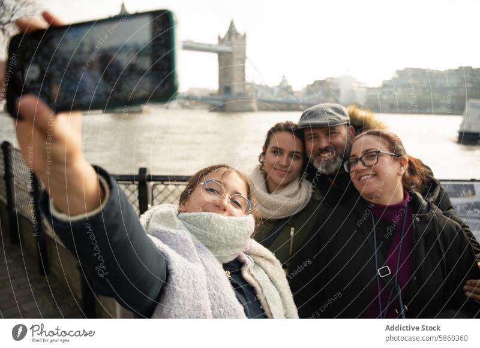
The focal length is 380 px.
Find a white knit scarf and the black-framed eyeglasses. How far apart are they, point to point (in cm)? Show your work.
White knit scarf: pixel (206, 269), depth ≈ 81.6 cm
Black-framed eyeglasses: pixel (365, 160), depth ≈ 104.3 cm
Offset across the image ≈ 48.1 cm
Depth offset = 104.3 - 81.6 = 22.7 cm
Total distance = sqrt(offset across the image^2 + depth offset^2) = sqrt(48.1^2 + 22.7^2) = 53.2 cm
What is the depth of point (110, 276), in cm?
64.9
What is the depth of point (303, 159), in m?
1.197
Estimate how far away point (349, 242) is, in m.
1.062
